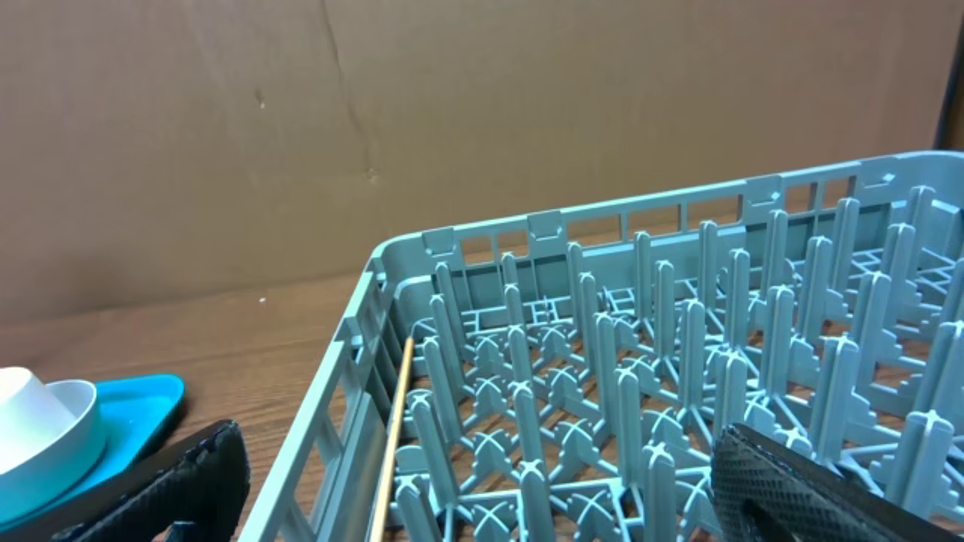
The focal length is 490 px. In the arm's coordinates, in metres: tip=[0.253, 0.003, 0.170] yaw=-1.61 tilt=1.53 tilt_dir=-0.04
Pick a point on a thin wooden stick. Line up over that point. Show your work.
Thin wooden stick: pixel (386, 479)
Spot straight below the gripper: below the image
Gap right in the image ≈ -0.084 m
Gap up in the image ≈ 0.137 m
Image right, in the arm's axes = (cos(yaw), sin(yaw)) = (cos(-1.61), sin(-1.61)) = (-0.039, -0.999)
Image up, in the arm's axes = (-sin(yaw), cos(yaw)) = (0.999, -0.039)
Move = gap right × image right + gap up × image up = -0.084 × (-0.039, -0.999) + 0.137 × (0.999, -0.039) = (0.140, 0.079) m
Target = tip + move = (0.253, 0.003) + (0.140, 0.079) = (0.393, 0.082) m
Distance to move = √(0.140² + 0.079²) = 0.161 m
Lined up to begin with (within 0.02 m)? 0.161 ≥ 0.02, so no
